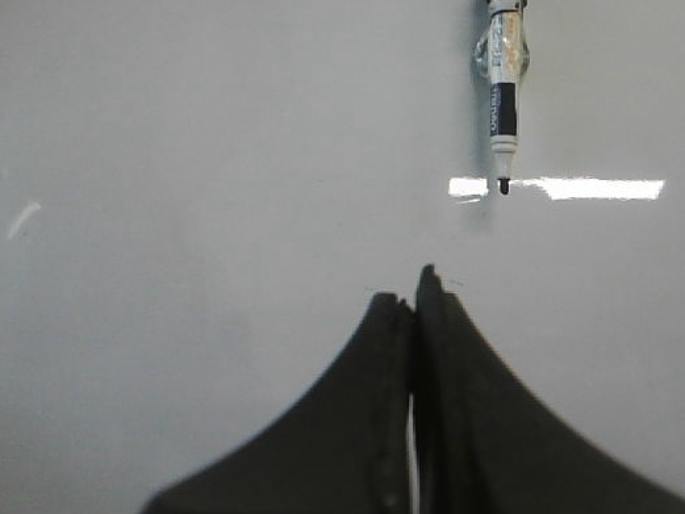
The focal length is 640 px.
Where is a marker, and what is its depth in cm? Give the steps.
Location: (502, 57)
Endpoints: (477, 67), (526, 67)
Size in the image = 526 - 477 = 49 px
Actual size: about 2.7 cm
Depth = focal length * actual size / size in the image = 640 * 2.7 / 49 = 35.3 cm
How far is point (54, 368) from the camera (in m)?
0.350
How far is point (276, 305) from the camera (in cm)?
35.4
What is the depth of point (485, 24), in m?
0.369
